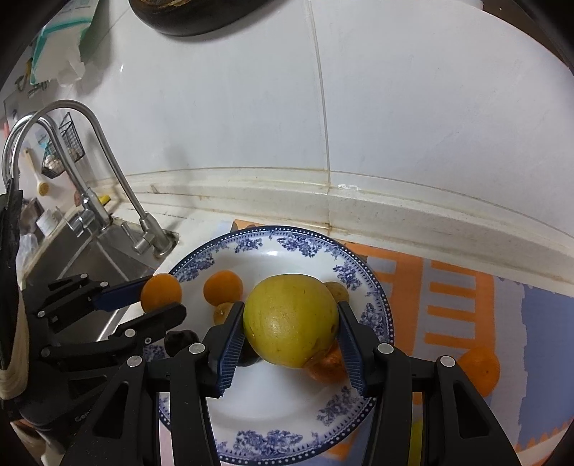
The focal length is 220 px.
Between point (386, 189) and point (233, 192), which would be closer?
point (386, 189)

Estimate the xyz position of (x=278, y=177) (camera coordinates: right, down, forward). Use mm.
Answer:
(-13, -76, 234)

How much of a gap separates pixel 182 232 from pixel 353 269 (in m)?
0.23

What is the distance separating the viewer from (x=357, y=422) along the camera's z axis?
99 mm

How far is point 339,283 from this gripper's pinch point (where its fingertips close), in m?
0.05

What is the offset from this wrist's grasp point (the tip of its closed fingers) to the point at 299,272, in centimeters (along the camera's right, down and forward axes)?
(0.7, -1.3, 6.8)

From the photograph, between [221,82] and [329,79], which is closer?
[329,79]

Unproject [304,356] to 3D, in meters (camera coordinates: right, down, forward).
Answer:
(0.006, 0.046, 0.084)

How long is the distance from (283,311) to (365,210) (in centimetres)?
15.4

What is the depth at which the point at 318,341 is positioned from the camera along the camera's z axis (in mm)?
85

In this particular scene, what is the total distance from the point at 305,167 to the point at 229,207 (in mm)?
120

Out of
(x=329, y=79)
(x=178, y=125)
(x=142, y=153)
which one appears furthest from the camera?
(x=142, y=153)

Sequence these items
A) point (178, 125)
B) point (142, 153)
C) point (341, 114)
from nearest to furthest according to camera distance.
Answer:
point (341, 114) → point (178, 125) → point (142, 153)

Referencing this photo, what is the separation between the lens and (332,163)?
20.0cm

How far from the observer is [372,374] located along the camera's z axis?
0.207 ft

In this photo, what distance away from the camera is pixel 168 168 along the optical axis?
29.6 cm

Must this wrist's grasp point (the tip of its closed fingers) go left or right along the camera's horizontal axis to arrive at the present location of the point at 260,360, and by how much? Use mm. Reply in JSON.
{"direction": "left", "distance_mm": 23}

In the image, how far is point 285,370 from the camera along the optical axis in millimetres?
140

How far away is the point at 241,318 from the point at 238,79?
20.6 cm

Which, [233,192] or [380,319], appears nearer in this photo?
[380,319]

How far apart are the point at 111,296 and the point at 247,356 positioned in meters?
0.11

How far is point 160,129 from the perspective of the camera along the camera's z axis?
0.791 feet

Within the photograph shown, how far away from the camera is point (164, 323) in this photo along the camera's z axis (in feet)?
0.39

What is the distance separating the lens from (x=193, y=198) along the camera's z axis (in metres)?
0.30

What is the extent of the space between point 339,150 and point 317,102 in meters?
0.05

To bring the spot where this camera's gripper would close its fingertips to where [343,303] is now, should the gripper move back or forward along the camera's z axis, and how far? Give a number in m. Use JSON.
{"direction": "back", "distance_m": 0.025}

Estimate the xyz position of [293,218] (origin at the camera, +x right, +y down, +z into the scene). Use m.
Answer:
(0.004, -0.032, 0.252)
